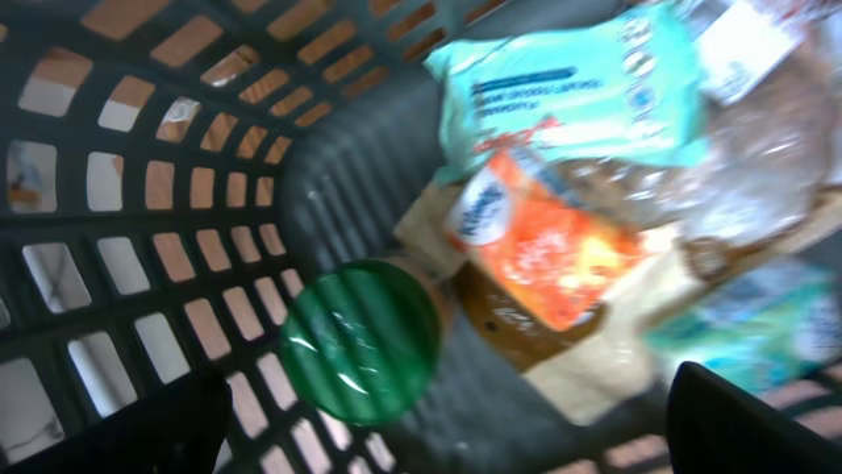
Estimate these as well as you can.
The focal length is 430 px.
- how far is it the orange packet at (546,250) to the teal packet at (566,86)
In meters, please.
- 0.077 meters
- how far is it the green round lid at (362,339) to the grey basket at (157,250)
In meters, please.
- 0.090 meters
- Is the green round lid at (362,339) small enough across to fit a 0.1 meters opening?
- yep
